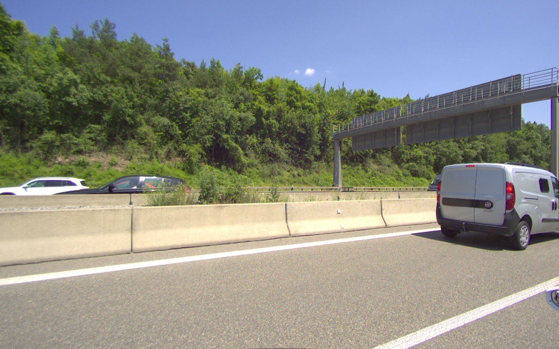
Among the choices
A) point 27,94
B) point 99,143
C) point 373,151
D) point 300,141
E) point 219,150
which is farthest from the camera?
point 373,151

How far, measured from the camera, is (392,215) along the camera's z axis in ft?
30.5

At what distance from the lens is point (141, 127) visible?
3415 centimetres

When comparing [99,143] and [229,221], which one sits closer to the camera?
[229,221]

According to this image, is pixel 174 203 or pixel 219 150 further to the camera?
pixel 219 150

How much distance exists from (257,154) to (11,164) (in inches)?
962

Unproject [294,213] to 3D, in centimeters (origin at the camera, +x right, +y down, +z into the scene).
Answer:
(33, 93, 746)

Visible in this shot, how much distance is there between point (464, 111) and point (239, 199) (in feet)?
76.3

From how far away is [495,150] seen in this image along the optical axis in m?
67.7

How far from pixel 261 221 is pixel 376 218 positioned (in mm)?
3961

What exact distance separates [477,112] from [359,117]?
13097mm

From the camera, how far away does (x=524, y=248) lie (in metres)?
6.32

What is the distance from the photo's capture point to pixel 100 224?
17.3 feet

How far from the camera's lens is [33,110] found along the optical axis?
2848 centimetres

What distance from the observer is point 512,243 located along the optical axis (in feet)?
20.3

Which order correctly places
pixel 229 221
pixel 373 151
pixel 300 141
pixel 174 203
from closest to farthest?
pixel 174 203
pixel 229 221
pixel 300 141
pixel 373 151

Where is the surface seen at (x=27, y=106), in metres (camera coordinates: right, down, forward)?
(-27.95, -7.49, 31.56)

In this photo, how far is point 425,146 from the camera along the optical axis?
54610 mm

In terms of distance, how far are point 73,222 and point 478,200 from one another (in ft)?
26.4

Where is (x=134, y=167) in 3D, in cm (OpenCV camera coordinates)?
(-1569, -96, 3045)

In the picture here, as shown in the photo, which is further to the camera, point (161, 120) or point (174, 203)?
point (161, 120)

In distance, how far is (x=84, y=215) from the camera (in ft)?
17.1

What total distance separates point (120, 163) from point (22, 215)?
2899 centimetres
